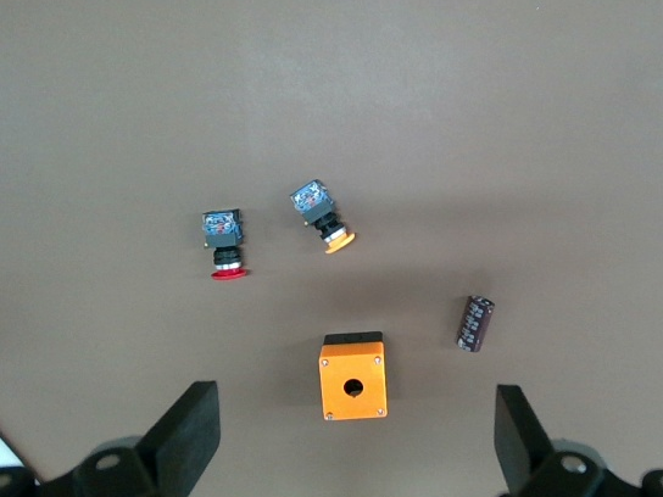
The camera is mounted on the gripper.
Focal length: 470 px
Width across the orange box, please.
about 7.0 centimeters
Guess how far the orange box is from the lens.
about 55.7 centimeters
